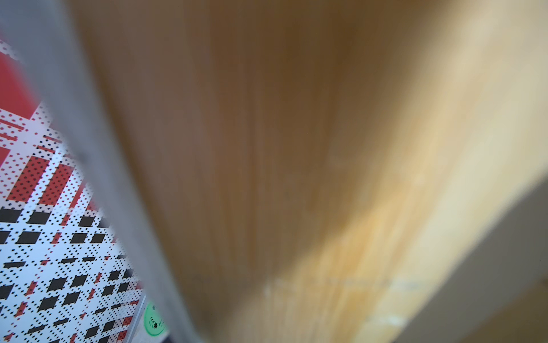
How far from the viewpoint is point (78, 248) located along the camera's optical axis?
383 millimetres

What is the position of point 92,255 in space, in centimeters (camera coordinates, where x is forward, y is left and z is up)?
(40.8, 39.3, -17.1)

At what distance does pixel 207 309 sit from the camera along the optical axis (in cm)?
9.5

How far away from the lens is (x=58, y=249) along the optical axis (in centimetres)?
35.6

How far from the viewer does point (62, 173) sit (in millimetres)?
342

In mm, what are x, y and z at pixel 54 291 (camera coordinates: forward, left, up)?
(362, 419, -215)

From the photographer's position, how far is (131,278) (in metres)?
0.496

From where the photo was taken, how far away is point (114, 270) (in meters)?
0.456

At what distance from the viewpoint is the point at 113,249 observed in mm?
445

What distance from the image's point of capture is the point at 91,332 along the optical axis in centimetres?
43.0

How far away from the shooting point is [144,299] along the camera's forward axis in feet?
1.687
